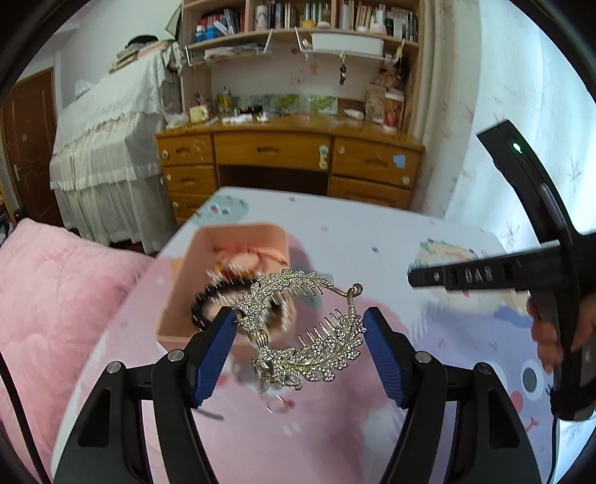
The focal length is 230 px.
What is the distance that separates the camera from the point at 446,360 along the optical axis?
0.20 metres

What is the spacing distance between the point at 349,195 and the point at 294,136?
31.8 cm

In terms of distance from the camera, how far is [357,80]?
96.4 centimetres

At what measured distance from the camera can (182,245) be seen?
34.4 cm

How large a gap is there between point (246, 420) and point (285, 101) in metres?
1.42

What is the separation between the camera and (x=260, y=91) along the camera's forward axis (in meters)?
1.11

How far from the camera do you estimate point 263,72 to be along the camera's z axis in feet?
3.37

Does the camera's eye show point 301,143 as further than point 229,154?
No

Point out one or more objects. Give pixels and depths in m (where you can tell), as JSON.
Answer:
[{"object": "cartoon-printed bedspread", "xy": [372, 238], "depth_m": 0.368}, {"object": "small ball-tipped hinge", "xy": [357, 287], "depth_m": 0.137}, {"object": "gold rhinestone hair comb", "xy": [301, 328]}, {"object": "pink jewelry box", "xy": [223, 242], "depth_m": 0.323}, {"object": "red cord bracelet", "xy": [253, 253]}]

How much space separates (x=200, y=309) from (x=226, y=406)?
0.11m

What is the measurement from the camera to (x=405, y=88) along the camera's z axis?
0.86 meters

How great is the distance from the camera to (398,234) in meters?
0.38

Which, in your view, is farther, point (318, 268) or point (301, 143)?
point (301, 143)

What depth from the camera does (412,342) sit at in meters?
0.22

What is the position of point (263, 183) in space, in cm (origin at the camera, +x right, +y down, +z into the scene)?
(-15.7, -32.1, 103.0)

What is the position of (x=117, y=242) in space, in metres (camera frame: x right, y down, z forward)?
(-1.284, -0.072, 1.269)

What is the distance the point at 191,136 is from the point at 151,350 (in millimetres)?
935

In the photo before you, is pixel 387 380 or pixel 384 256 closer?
pixel 387 380
